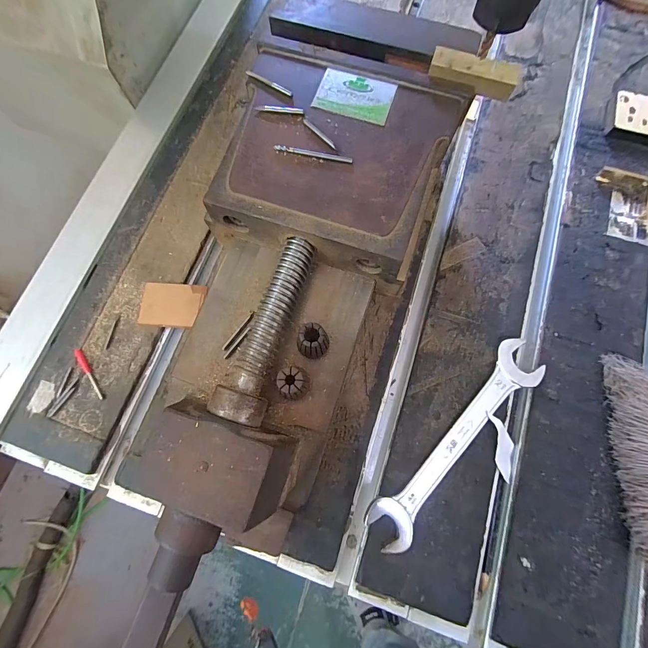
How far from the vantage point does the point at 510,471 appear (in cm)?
25.9

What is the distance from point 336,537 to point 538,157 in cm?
39.7

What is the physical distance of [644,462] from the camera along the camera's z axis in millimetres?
234

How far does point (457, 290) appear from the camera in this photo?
0.950ft

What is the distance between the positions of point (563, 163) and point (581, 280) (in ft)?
0.42

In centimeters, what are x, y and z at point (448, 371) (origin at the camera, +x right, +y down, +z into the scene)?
(10.4, 4.0, 27.1)

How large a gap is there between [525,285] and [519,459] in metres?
0.15

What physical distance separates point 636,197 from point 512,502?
0.31 m

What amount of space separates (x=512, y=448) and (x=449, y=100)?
26.4 cm

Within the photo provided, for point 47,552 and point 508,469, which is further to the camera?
point 47,552

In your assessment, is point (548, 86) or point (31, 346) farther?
point (548, 86)

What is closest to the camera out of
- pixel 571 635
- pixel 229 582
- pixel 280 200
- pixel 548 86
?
pixel 280 200

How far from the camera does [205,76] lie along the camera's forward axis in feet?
1.18

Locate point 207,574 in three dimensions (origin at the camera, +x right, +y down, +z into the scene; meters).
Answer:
(-0.318, 0.684, 0.882)

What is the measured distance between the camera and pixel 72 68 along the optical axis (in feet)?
1.12

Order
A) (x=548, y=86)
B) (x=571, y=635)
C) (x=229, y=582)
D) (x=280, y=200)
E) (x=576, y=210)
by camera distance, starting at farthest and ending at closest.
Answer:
(x=229, y=582) → (x=548, y=86) → (x=576, y=210) → (x=571, y=635) → (x=280, y=200)

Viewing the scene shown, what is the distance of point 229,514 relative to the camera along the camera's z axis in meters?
0.15

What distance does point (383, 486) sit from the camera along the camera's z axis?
0.25m

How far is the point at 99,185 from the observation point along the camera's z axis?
1.072 ft

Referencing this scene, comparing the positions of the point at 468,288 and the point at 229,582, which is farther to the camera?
the point at 229,582

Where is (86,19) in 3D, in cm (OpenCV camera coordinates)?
(-22.1, -28.3, 30.1)

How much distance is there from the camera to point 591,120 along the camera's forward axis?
1.107 feet

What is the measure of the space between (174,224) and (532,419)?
359mm
